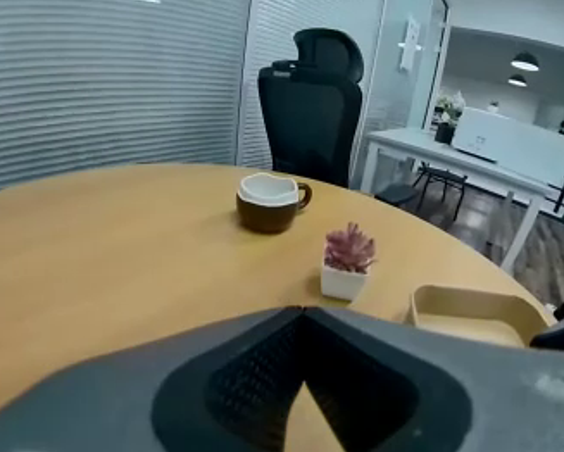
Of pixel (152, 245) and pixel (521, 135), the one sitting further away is pixel (521, 135).
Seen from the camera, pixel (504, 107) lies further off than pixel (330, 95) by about 3.280 meters.
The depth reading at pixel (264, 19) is 0.789 meters.
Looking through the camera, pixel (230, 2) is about 0.678 meters away.
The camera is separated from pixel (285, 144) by 0.880 meters.
